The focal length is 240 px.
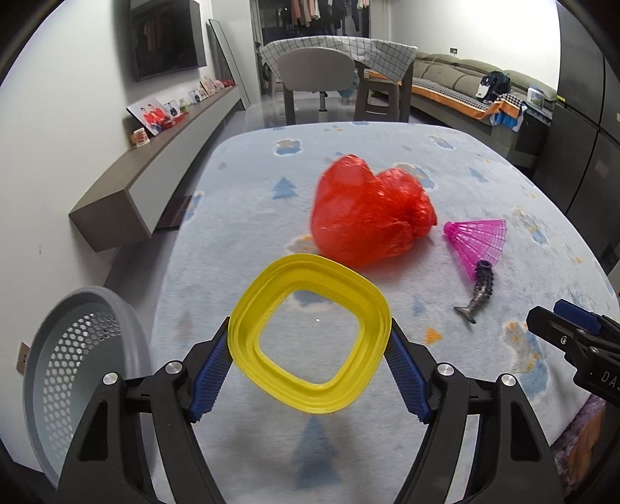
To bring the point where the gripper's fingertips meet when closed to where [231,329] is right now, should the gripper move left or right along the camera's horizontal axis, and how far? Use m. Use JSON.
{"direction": "left", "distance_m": 0.036}

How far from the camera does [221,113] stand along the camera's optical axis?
1.599 metres

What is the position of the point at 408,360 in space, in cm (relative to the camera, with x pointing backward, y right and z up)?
(-8.2, 3.8, -4.0)

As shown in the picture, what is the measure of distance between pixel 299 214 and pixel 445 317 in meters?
0.192

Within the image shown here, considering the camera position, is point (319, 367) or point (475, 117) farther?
point (475, 117)

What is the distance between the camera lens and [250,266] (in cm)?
22.5

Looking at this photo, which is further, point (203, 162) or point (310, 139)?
point (203, 162)

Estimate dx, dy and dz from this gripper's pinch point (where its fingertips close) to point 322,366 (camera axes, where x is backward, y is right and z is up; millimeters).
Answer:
(-30, 9, -42)

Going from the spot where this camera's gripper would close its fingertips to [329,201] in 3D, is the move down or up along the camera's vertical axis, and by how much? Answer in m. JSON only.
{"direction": "up", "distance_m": 0.081}

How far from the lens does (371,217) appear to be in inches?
7.77

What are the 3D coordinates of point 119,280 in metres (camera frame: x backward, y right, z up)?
(-0.776, -0.822, -0.087)

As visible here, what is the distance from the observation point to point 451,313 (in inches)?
7.07

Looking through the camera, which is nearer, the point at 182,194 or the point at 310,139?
the point at 310,139

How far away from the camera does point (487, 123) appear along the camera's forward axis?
1.118 metres

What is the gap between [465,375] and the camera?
0.463 ft

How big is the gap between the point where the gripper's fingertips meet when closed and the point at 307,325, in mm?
55

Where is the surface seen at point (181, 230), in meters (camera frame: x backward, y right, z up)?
(-0.269, -0.164, 0.037)

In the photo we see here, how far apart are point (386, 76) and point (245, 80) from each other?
8.567 feet

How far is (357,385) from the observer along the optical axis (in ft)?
0.307

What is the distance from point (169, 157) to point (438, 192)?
0.976 m

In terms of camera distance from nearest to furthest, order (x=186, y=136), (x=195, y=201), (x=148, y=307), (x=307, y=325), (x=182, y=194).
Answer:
(x=307, y=325) → (x=195, y=201) → (x=148, y=307) → (x=186, y=136) → (x=182, y=194)

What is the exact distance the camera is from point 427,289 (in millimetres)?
199

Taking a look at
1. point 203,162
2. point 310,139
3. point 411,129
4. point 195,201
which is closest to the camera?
point 195,201

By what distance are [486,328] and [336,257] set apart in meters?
0.155

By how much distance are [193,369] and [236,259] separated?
16.7 centimetres

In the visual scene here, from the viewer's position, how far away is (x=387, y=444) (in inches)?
4.59

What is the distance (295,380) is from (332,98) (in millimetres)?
3716
